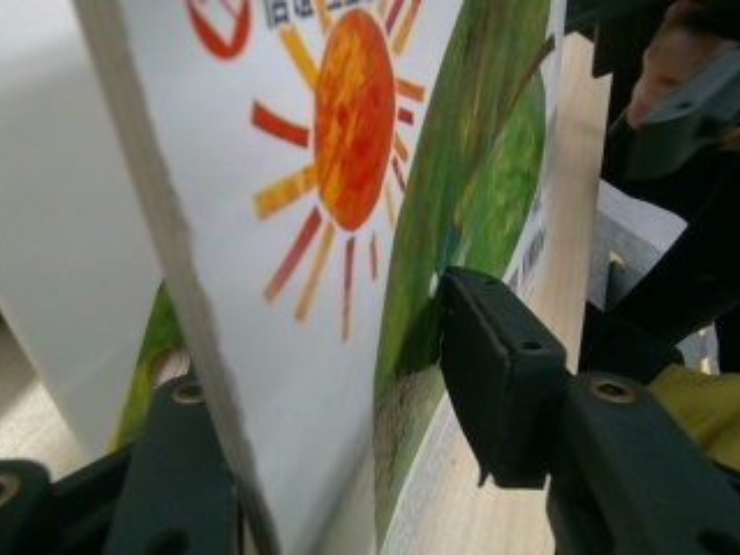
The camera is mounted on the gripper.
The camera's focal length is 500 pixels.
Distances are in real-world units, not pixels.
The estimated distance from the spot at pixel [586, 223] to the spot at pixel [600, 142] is 0.092 m.
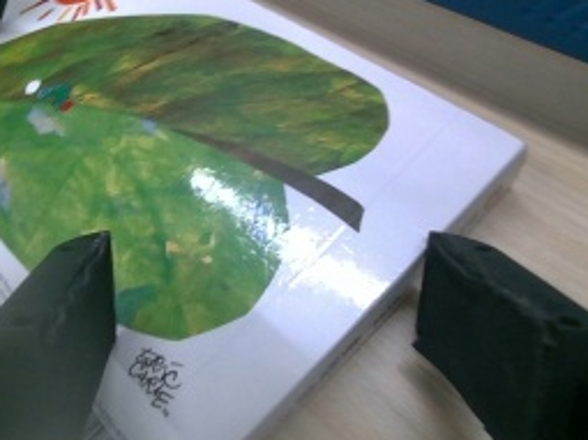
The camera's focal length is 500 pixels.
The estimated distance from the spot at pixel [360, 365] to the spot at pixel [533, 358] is 0.049 m.
